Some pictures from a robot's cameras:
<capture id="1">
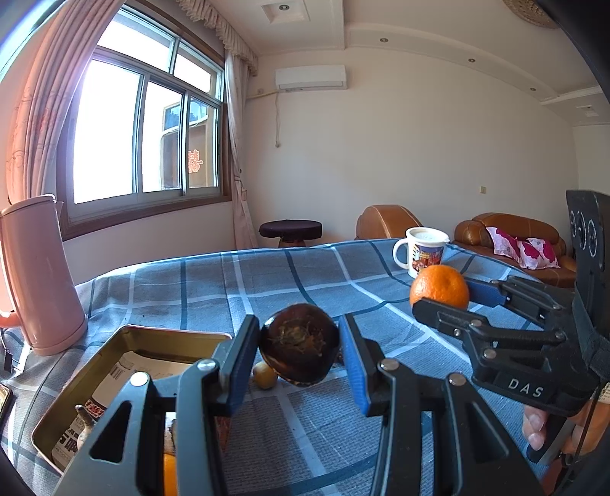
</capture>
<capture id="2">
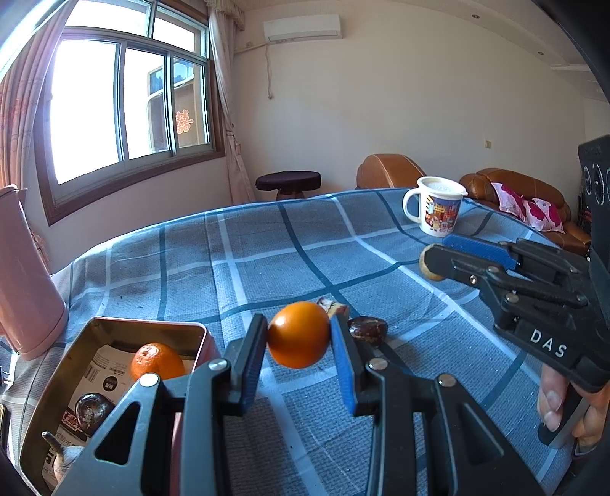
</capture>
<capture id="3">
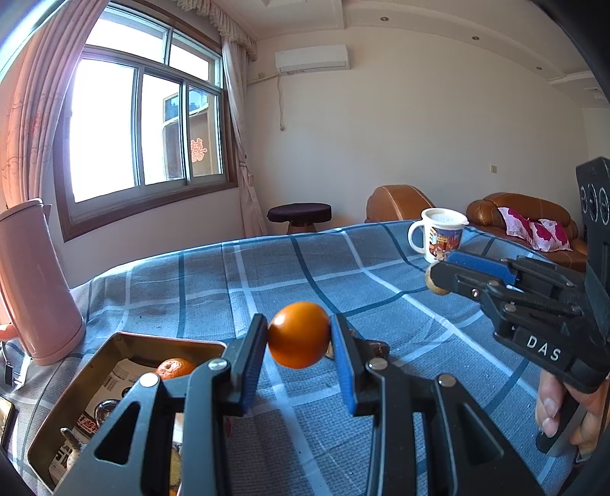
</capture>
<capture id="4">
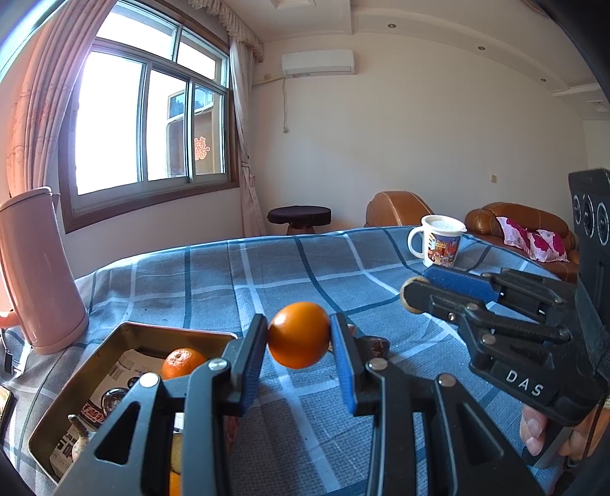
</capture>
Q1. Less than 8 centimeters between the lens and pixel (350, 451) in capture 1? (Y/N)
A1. N

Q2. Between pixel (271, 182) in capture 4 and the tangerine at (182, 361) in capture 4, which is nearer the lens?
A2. The tangerine at (182, 361) in capture 4 is closer.

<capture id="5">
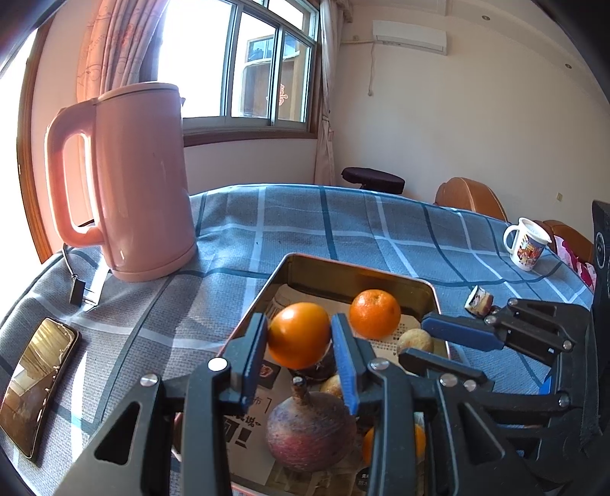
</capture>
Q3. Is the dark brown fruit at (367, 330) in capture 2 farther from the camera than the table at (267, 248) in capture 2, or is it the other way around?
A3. Farther: the table

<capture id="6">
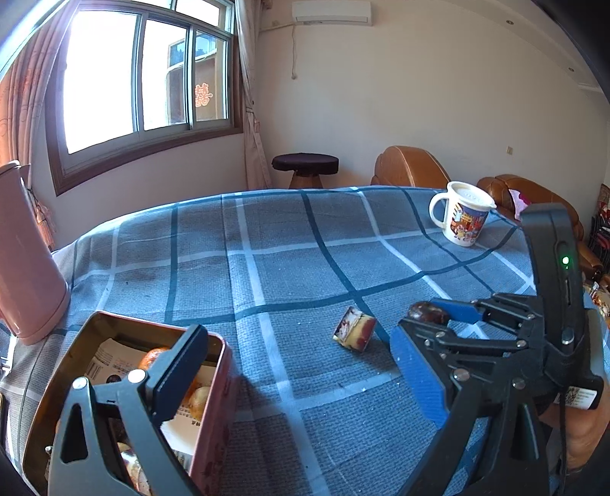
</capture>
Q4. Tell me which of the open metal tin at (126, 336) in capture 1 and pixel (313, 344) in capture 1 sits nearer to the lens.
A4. Pixel (313, 344) in capture 1 is nearer.

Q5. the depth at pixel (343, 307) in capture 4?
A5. Its depth is about 32 centimeters.

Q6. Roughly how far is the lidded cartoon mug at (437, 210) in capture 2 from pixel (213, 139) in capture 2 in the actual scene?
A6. I get 220 centimeters.

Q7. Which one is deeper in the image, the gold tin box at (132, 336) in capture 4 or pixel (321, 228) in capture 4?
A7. Pixel (321, 228) in capture 4 is the more distant one.

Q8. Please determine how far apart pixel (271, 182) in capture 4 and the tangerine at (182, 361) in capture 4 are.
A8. 256 centimeters

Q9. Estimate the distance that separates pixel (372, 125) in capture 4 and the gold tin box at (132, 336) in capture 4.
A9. roughly 262 centimeters

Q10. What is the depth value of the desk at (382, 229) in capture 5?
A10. Roughly 38 centimeters.

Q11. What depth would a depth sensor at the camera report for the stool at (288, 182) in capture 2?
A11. Roughly 192 centimeters from the viewpoint.

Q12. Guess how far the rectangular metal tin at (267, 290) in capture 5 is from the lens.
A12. 19 centimeters from the camera.

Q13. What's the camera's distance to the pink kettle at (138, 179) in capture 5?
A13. The camera is 20 centimeters from the pink kettle at (138, 179) in capture 5.

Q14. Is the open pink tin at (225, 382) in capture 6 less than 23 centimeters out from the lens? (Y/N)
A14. Y

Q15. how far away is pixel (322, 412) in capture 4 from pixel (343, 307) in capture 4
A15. 17 centimeters

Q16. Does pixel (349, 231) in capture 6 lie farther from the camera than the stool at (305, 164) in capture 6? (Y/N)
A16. N

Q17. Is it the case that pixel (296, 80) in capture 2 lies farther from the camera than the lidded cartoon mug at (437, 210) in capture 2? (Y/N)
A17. Y

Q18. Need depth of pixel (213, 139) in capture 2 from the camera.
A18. About 194 centimeters.

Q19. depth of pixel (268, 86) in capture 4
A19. 212 centimeters or so.

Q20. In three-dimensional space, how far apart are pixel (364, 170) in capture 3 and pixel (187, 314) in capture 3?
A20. I'd say 240 centimeters.

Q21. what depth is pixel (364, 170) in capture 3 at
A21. Depth: 228 centimeters.

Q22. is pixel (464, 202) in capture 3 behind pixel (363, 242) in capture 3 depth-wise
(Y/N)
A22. Y

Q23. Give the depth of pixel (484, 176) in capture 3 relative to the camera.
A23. Estimated at 195 centimeters.

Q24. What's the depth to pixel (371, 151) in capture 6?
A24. 214 centimeters from the camera.

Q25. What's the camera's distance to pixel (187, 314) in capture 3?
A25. About 31 centimeters.

